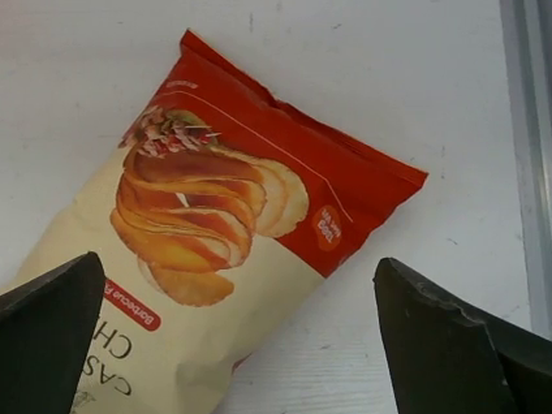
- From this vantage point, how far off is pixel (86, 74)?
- About 37.0 centimetres.
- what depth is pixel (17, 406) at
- About 9.7 centimetres.
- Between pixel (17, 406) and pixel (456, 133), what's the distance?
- About 34.7 centimetres.
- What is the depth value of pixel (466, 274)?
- About 36.8 centimetres.
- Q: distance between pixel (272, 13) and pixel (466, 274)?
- About 23.7 centimetres.
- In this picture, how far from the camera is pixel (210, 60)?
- About 35.0 centimetres.
